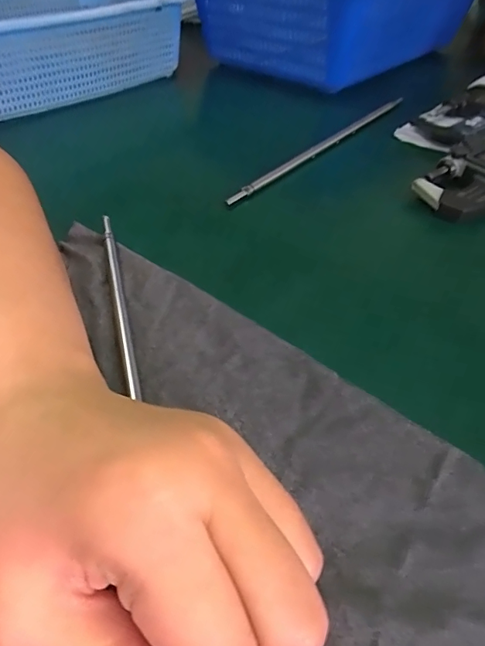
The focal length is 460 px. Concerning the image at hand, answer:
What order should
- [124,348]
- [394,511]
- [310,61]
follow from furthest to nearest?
[310,61]
[124,348]
[394,511]

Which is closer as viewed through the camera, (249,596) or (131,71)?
(249,596)

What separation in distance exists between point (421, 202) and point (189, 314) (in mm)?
195

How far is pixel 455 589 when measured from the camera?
0.510ft

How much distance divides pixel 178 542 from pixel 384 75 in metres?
0.58

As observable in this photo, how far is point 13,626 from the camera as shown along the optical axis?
0.12m

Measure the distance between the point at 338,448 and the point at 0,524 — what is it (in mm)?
119

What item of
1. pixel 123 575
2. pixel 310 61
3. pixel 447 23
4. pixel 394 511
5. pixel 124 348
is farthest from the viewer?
pixel 447 23

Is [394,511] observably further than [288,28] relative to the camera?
No

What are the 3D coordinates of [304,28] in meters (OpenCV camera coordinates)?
(0.059, -0.284, 0.426)

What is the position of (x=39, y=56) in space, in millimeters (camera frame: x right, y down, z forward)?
(-187, -245, 390)

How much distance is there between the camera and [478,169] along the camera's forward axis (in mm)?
334

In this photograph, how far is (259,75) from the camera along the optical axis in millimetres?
518

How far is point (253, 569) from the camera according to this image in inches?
4.30

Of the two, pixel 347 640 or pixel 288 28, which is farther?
pixel 288 28

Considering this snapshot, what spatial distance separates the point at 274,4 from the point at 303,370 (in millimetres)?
392

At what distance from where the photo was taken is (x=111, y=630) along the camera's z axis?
0.401ft

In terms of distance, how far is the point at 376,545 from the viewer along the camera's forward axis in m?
0.16

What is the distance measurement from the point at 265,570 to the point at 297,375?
106 mm

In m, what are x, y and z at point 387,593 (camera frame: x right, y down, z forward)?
(0.044, 0.083, 0.154)

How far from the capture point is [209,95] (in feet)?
1.80

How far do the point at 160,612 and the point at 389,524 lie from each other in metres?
0.10

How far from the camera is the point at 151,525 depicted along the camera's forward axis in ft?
0.34
